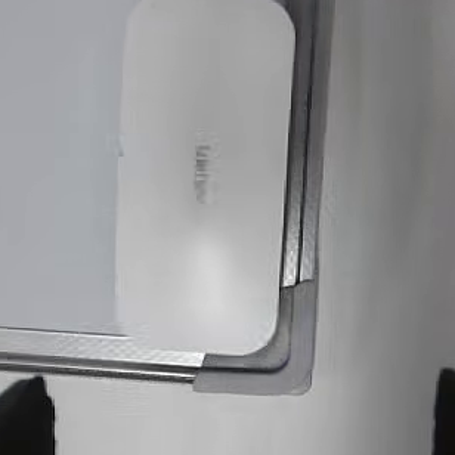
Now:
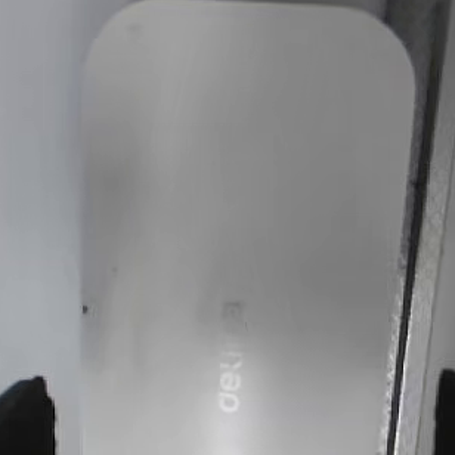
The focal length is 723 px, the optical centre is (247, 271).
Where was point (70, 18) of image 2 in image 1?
[105, 3]
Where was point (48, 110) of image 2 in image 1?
[90, 56]
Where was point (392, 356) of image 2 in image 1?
[296, 202]
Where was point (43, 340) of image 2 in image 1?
[81, 202]
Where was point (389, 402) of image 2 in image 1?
[295, 232]
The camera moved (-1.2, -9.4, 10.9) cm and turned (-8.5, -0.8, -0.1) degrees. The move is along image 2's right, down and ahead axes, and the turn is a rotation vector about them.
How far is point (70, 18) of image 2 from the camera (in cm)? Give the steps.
Match in image 1: (105, 3)
Lens distortion: small
Corrected for the turn = (105, 3) rotated by (8.5, 0.8, 0.1) degrees = (106, -126)
Parallax in y = -126 - 18 = -144 px
Pixels from centre = -126 - 271 = -397 px
Depth = (focal length · move down - pixels from centre · move ahead) / parallax = (723 · (-9.4) - (-397) · 10.9) / (-144) = (-6796.2 - (-4327.3)) / (-144) = -2468.9 / (-144) = 17.1 cm
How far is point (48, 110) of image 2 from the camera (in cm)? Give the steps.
Match in image 1: (90, 56)
Lens distortion: small
Corrected for the turn = (90, 56) rotated by (8.5, 0.8, 0.1) degrees = (92, -66)
Parallax in y = -66 - 110 = -176 px
Pixels from centre = -66 - 271 = -337 px
Depth = (focal length · move down - pixels from centre · move ahead) / parallax = (723 · (-9.4) - (-337) · 10.9) / (-176) = (-6796.2 - (-3673.3)) / (-176) = -3122.9 / (-176) = 17.7 cm
